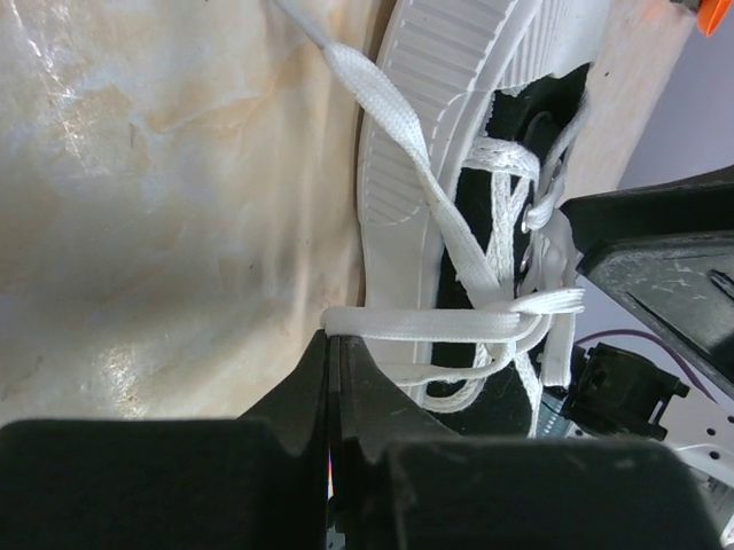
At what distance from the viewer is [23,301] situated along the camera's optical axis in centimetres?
8.6

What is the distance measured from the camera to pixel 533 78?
0.12 meters

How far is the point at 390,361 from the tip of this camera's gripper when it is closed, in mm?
35

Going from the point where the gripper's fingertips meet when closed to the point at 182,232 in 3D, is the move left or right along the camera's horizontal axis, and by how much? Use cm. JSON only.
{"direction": "left", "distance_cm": 3.3}

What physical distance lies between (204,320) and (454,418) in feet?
0.33

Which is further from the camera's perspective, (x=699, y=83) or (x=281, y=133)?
(x=699, y=83)

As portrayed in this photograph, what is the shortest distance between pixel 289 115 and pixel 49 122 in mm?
56

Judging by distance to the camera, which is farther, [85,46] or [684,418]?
[684,418]

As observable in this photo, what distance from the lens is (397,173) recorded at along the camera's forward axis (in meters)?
0.14

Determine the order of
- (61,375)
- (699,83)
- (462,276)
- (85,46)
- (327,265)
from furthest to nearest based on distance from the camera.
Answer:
(699,83) → (327,265) → (462,276) → (61,375) → (85,46)

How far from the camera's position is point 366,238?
0.16m

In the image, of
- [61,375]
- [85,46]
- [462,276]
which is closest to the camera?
[85,46]

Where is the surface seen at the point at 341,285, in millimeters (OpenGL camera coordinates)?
(-10, -4, -182)

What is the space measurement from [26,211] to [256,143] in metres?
0.05

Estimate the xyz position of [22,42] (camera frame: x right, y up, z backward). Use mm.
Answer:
(-50, 34, -69)

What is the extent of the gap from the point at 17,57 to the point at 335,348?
85 mm

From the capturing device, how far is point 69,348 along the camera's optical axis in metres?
0.10

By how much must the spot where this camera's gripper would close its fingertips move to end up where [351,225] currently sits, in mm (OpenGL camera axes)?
(3, 36, -20)

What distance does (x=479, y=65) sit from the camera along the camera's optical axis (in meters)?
0.12

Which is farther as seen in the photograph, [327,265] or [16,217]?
[327,265]

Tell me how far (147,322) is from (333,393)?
1.98 inches

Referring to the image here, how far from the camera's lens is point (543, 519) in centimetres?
3.1

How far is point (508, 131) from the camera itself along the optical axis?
0.420 feet

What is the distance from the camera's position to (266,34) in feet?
0.34

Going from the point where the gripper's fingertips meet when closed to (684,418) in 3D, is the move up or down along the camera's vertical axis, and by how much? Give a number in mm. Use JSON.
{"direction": "down", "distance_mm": 110}

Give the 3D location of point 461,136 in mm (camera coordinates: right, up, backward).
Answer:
(23, 34, -123)

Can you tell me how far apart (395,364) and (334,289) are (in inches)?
1.35
